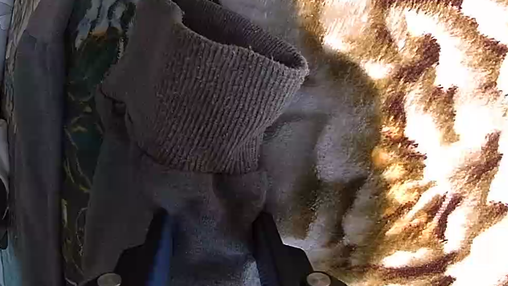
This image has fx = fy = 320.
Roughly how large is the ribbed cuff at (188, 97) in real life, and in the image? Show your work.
Physical size ≈ 6.9 cm
Endpoints: (154, 160), (236, 13)
Size in the image = √((236 − 154)² + (160 − 13)²) = 168 px
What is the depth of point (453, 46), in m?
0.08
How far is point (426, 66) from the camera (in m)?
0.08
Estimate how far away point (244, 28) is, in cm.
11.8
